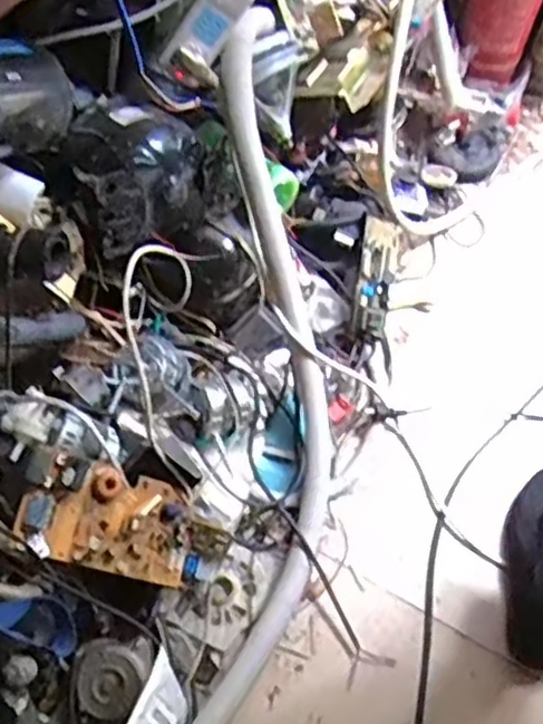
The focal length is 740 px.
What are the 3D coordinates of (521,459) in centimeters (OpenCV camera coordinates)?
(37.0, 14.3, 108.7)

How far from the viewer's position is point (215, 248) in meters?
0.970

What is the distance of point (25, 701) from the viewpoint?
2.605ft

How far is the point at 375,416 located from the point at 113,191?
459mm

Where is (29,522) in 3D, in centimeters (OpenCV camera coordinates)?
(-23.7, 15.7, 73.8)

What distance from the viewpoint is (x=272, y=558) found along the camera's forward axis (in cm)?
94.8

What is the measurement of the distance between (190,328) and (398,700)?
21.03 inches

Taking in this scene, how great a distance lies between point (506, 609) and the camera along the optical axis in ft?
3.051

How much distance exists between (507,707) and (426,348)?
1.666ft

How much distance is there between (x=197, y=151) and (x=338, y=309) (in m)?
0.335

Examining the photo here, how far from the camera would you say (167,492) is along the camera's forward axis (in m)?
0.839

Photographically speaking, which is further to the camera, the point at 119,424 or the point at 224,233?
the point at 224,233

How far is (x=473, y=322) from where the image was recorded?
1.204 m

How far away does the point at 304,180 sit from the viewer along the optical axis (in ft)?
3.623

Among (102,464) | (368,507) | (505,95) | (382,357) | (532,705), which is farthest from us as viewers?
(505,95)

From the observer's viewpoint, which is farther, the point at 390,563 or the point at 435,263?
the point at 435,263

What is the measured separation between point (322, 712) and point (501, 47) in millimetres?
1127

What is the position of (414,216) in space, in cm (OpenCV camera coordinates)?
(23.9, -24.2, 122.7)

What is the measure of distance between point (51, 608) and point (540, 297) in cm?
99.0

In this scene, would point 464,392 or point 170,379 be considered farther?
point 464,392

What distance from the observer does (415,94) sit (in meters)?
1.176

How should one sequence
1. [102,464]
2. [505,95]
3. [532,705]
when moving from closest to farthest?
[102,464]
[532,705]
[505,95]

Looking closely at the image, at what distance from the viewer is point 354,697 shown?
872 millimetres
